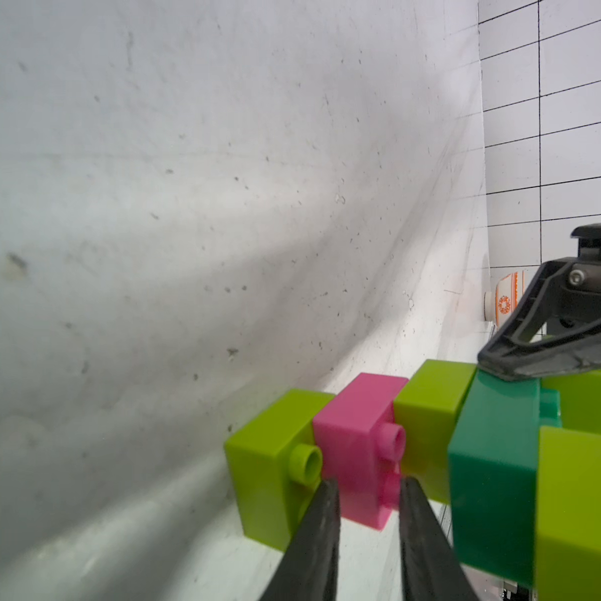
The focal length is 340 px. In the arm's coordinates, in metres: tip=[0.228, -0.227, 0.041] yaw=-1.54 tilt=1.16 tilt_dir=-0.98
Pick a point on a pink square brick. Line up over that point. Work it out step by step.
Pink square brick: at (356, 437)
Where the gripper would land: (348, 491)
Offset right in the image ~ -0.004 m
Offset up in the image ~ 0.017 m
Image right, in the arm's axes = (cos(yaw), sin(yaw)) = (cos(-1.54), sin(-1.54)) = (0.031, -1.000)
Image up, in the arm's axes = (-sin(yaw), cos(yaw)) = (1.000, 0.031)
Move = offset right * image right + offset up * image up = -0.004 * (0.031, -1.000) + 0.017 * (1.000, 0.031) = (0.017, 0.005) m
Goal = tip + move = (0.228, -0.227) + (0.017, 0.005) = (0.245, -0.222) m
Length of the move = sqrt(0.017**2 + 0.005**2) = 0.018 m
Lined up before moving (within 0.02 m)? 0.018 < 0.02, so yes
